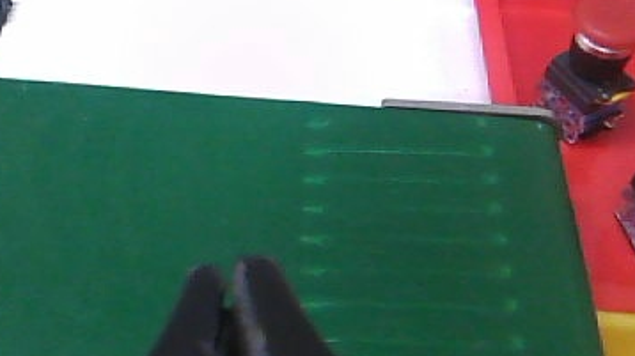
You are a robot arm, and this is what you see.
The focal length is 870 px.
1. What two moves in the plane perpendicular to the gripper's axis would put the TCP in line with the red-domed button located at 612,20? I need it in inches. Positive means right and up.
(7.1, -1.7)
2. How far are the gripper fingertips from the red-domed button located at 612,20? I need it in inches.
14.2
